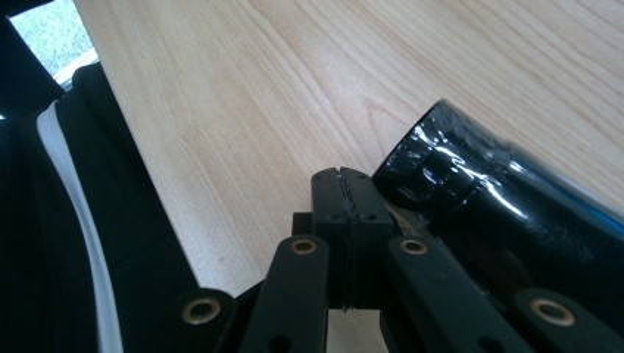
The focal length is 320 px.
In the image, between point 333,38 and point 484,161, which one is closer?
point 484,161

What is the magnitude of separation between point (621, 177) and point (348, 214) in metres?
0.101

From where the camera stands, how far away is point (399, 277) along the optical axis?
0.063m

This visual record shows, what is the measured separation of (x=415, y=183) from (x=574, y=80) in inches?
3.43

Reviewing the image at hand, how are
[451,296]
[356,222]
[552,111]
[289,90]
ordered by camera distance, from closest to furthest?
1. [451,296]
2. [356,222]
3. [552,111]
4. [289,90]

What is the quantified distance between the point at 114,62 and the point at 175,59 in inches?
1.61

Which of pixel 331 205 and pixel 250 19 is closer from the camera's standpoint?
pixel 331 205

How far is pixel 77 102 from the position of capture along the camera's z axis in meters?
0.272

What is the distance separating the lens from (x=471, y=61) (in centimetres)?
13.3

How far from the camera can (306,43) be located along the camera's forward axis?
0.154 m

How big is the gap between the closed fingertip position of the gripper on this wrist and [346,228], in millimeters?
37

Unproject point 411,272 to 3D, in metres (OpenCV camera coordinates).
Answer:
(0.019, 0.019, 0.061)

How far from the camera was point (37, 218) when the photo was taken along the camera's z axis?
0.228 meters

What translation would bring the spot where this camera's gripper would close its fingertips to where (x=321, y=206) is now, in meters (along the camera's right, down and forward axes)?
(-0.006, 0.001, -0.030)

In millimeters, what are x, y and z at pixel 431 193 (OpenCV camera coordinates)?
(35, 5, 92)

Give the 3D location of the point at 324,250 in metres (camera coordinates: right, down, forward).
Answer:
(0.003, 0.016, 0.068)

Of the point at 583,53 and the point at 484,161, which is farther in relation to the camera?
the point at 583,53

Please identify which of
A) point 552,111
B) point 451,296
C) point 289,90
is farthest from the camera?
point 289,90

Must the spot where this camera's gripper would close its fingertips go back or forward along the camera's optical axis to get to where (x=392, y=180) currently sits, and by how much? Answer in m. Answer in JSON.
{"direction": "back", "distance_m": 0.020}

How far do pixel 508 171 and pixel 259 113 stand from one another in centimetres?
10.3

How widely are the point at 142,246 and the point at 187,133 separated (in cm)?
10.6

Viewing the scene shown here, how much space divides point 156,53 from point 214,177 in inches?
3.37

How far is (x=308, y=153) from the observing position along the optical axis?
136mm

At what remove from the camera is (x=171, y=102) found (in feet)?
0.531

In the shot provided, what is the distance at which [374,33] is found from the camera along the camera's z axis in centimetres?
14.7

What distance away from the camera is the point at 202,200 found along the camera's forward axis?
141 mm

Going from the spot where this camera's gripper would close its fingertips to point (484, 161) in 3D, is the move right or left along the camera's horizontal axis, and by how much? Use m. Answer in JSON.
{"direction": "right", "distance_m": 0.039}
